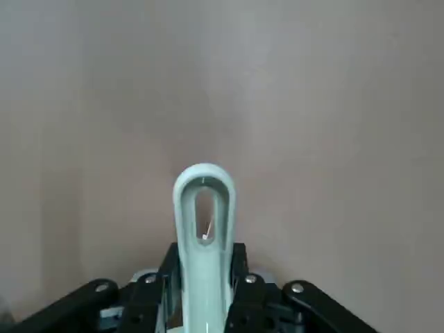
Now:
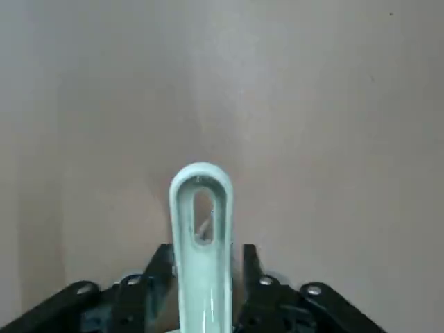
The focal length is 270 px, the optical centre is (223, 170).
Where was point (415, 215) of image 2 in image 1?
[402, 222]
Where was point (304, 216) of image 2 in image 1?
[298, 216]
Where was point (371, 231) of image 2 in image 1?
[360, 234]
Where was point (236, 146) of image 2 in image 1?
[240, 147]
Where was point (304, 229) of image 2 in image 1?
[298, 227]
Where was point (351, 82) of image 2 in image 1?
[352, 95]
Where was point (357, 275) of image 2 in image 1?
[344, 273]
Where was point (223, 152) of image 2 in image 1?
[228, 152]
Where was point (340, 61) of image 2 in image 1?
[343, 74]
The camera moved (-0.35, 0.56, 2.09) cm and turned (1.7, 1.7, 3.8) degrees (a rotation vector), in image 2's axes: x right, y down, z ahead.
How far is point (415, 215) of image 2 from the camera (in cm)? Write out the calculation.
In image 1: (402, 222)
Lens distortion: small
Corrected for the turn = (402, 222) rotated by (-1.7, -1.7, -3.8) degrees = (395, 218)
Parallax in x = 395 - 415 = -20 px
Pixels from centre = 395 - 223 = 172 px
Depth = (focal length × move right - pixels from centre × move ahead) / parallax = (270 × (-0.35) - 172 × 2.09) / (-20) = (-94.5 - 359.48) / (-20) = -453.98 / (-20) = 22.7 cm
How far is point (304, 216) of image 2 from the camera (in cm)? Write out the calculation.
In image 1: (298, 216)
Lens distortion: small
Corrected for the turn = (298, 216) rotated by (-1.7, -1.7, -3.8) degrees = (293, 219)
Parallax in x = 293 - 304 = -11 px
Pixels from centre = 293 - 223 = 70 px
Depth = (focal length × move right - pixels from centre × move ahead) / parallax = (270 × (-0.35) - 70 × 2.09) / (-11) = (-94.5 - 146.3) / (-11) = -240.8 / (-11) = 21.9 cm
